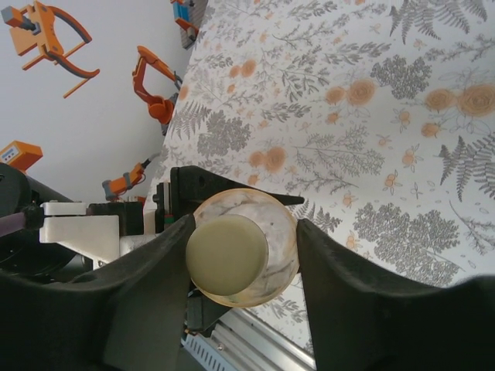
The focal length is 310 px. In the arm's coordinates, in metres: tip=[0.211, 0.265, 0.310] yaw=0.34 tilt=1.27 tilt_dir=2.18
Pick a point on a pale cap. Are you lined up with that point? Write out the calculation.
Pale cap: at (226, 255)
Going straight down, the gripper lands at: (245, 223)
Offset right in the image ≈ 0.018 m, after correcting for the viewing angle (in raw pixels, the point is left of the landing spot)
Offset up in the image ≈ -0.018 m
Image right, in the arm's axes = (cos(yaw), sin(yaw)) = (cos(0.34), sin(0.34)) = (0.943, 0.333)
Image up, in the arm's axes = (-sin(yaw), cos(yaw)) = (-0.333, 0.943)
Move = offset right * image right + offset up * image up = 0.018 * (0.943, 0.333) + (-0.018) * (-0.333, 0.943) = (0.023, -0.011) m
Target = tip + move = (0.211, 0.265) + (0.023, -0.011) = (0.234, 0.254) m
Distance to move = sqrt(0.023^2 + (-0.011)^2) = 0.025 m
Lined up (within 0.02 m)? 0.025 >= 0.02, so no
